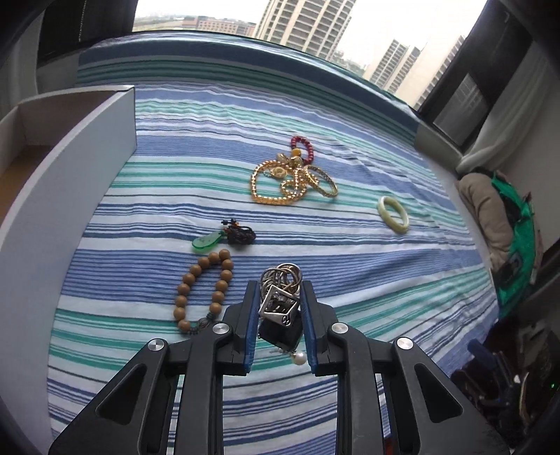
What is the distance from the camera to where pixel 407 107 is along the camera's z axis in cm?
68.1

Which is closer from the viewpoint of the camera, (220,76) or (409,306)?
(409,306)

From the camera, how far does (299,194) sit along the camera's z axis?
0.291 meters

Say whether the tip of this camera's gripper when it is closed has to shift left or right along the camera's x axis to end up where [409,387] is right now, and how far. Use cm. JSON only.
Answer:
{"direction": "right", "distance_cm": 3.7}

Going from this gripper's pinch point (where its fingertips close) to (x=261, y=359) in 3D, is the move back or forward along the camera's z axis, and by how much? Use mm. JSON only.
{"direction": "forward", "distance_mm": 35}

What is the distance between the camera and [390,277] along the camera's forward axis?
270 mm

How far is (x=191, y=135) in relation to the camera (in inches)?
11.59

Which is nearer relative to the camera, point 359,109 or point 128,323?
point 128,323

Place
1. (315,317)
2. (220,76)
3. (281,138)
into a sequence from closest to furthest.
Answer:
1. (315,317)
2. (281,138)
3. (220,76)

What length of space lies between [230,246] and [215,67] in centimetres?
49.3

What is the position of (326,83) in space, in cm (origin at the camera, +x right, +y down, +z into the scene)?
(14.4, -43.9, 51.6)

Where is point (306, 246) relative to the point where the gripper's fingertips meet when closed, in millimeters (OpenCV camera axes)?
(34, -18, 120)

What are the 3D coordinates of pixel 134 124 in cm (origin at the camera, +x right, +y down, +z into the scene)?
(-19.0, -14.3, 21.5)

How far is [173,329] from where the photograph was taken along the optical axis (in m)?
0.155

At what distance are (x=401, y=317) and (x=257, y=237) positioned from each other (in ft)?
0.710

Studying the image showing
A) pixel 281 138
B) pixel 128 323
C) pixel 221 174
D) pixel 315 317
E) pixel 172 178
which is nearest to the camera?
pixel 315 317

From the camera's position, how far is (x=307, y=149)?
0.376 meters

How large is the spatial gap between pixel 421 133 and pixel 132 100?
0.977 metres

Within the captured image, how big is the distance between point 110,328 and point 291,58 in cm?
66.3

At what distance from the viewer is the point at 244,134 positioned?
336 millimetres

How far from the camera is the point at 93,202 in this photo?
6.75 inches

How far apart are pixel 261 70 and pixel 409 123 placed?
0.598 m

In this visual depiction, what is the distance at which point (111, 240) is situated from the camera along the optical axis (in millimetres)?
171

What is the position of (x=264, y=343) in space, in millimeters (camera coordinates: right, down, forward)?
(-12, 99, 174)

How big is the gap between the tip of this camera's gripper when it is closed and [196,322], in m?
0.086

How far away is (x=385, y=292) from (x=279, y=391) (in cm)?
18.1

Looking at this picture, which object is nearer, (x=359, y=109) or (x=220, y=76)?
(x=220, y=76)
